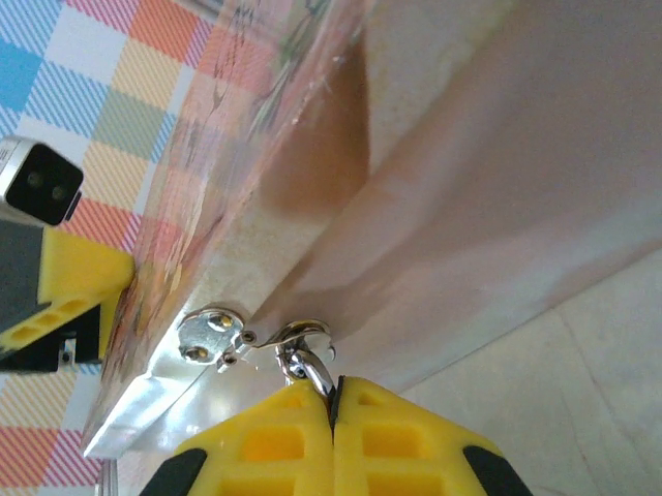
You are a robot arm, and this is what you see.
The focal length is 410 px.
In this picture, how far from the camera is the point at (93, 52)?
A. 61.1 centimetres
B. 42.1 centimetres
A
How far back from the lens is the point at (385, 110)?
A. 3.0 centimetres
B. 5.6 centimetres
B
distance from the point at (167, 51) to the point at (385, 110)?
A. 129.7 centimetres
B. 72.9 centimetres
B
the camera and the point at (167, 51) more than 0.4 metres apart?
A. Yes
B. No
A
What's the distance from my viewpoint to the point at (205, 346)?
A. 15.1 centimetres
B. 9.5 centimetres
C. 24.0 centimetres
B
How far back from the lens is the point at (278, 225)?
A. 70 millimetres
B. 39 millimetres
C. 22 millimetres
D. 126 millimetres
A
